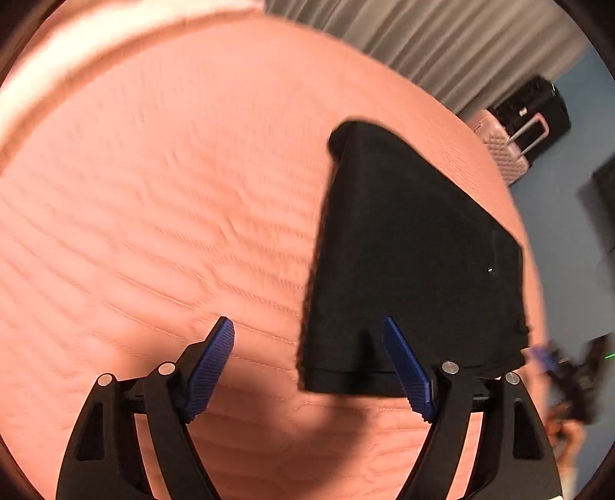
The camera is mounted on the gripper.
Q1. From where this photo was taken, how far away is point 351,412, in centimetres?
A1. Roughly 13.6 centimetres from the viewpoint.

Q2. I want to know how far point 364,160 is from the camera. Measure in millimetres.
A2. Looks like 203 millimetres.

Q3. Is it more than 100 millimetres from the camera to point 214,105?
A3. Yes.

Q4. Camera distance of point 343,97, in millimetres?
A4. About 320 millimetres.

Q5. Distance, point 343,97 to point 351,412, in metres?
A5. roughly 0.412 metres

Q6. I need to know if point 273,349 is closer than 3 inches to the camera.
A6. No.

